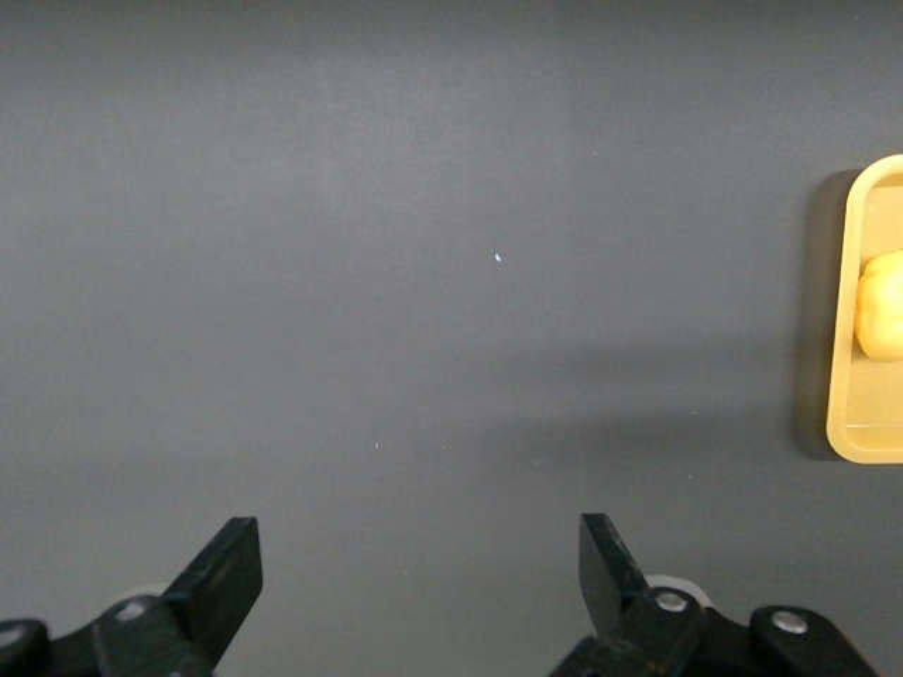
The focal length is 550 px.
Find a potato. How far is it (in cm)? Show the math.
Location: (882, 306)
Opposite edges: (878, 255), (878, 360)
Apparent span = 360 - 255 = 105 px
Actual span ≈ 8.8 cm
Distance = focal length · actual span / apparent span = 550 · 8.8 / 105 = 46.1 cm
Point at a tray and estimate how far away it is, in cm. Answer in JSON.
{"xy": [864, 422], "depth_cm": 49.8}
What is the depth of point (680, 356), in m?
0.505
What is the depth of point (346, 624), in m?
0.593
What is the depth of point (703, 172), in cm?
47.1
